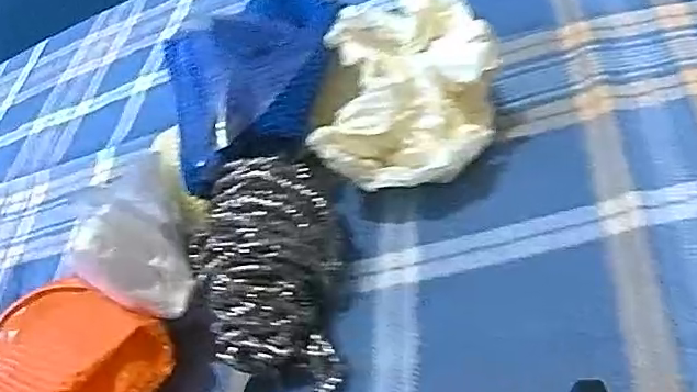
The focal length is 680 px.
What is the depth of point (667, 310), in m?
0.16
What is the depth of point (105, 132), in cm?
31.8
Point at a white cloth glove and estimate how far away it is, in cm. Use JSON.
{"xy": [403, 112], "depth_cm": 19.8}
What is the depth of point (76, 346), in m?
0.17
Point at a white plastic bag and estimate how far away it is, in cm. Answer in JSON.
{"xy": [128, 252], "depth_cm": 16.7}
